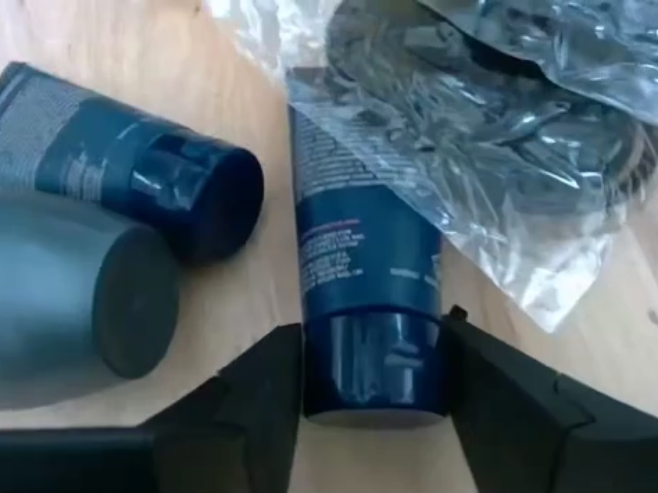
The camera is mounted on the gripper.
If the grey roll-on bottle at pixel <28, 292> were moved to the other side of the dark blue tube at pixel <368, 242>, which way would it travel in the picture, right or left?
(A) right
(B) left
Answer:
(A) right
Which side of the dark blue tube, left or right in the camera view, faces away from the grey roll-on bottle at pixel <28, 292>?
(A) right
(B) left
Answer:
(A) right
